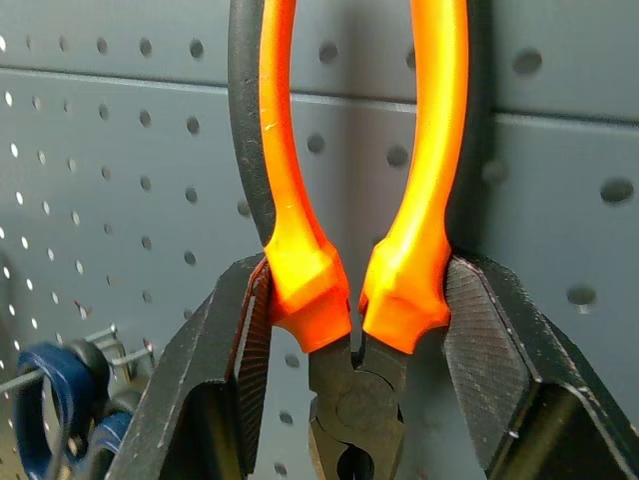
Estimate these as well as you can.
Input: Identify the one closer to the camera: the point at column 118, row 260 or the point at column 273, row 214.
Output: the point at column 273, row 214
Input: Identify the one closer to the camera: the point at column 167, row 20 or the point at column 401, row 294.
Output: the point at column 401, row 294
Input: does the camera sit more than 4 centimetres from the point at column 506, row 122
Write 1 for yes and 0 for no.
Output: 1
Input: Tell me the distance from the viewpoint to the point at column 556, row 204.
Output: 8.7 centimetres
